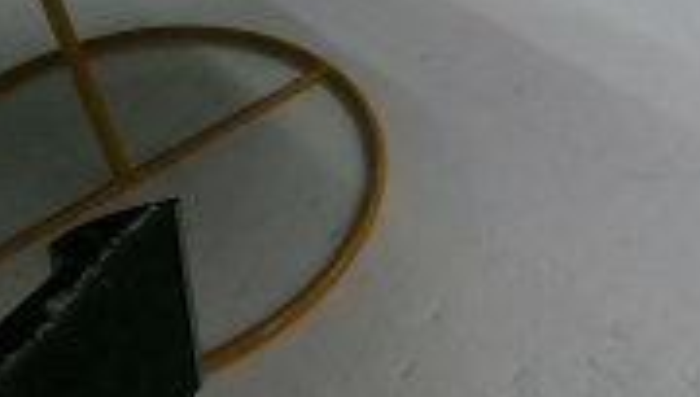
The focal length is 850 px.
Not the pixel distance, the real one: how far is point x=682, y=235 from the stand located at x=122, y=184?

171 mm.

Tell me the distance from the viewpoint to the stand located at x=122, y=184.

274 mm.

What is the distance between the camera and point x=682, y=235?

238 mm.

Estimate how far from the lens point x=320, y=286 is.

237 mm.

